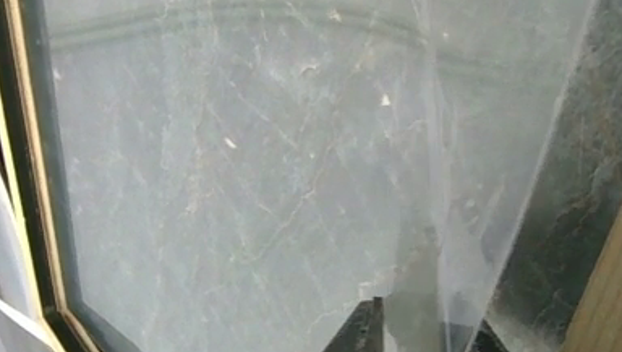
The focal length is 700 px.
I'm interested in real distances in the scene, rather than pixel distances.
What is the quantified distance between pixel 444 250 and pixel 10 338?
0.656 metres

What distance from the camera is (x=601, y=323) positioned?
109mm

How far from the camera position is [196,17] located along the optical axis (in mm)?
222

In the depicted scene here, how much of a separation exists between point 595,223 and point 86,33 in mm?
238

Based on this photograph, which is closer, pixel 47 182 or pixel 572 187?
pixel 572 187

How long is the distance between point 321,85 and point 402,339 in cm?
6.8

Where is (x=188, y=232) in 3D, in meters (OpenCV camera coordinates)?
(-0.045, 0.022, 0.276)

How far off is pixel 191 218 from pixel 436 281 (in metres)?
0.129

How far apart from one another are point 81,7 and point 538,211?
226mm

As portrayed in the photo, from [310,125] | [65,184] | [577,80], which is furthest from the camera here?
[65,184]

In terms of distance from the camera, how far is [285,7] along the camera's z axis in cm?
18.2

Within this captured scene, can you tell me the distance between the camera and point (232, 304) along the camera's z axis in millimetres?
261

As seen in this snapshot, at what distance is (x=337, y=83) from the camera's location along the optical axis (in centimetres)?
17.3

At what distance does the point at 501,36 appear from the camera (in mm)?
127

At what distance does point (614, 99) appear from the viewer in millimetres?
111

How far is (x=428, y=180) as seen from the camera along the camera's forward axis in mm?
154

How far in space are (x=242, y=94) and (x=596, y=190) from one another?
12.1 cm

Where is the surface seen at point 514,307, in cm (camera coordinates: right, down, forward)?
(4.3, 2.8, 14.1)

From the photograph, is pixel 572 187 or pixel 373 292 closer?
pixel 572 187

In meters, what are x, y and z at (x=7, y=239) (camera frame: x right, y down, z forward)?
(-0.218, 0.048, 0.551)

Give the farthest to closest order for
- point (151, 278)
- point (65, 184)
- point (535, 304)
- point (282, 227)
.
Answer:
point (65, 184)
point (151, 278)
point (282, 227)
point (535, 304)

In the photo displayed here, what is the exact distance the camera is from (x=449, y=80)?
0.463ft

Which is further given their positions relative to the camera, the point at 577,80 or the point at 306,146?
the point at 306,146
